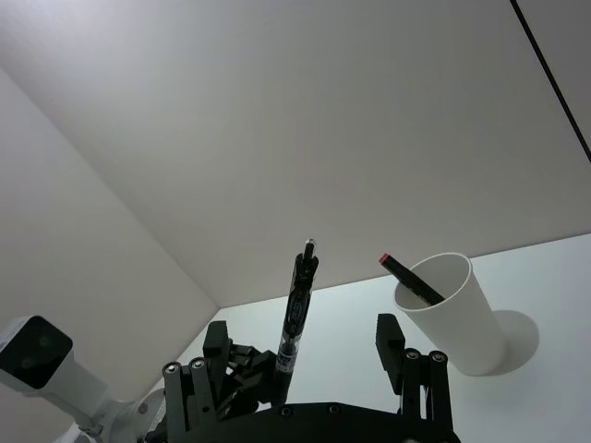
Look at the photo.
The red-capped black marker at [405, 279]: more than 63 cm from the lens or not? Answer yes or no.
no
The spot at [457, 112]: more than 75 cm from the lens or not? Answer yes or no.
no
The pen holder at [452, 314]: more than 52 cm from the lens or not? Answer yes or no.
no
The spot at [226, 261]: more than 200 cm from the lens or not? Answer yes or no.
no
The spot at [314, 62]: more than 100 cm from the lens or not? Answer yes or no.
no
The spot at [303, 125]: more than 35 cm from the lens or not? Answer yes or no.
yes
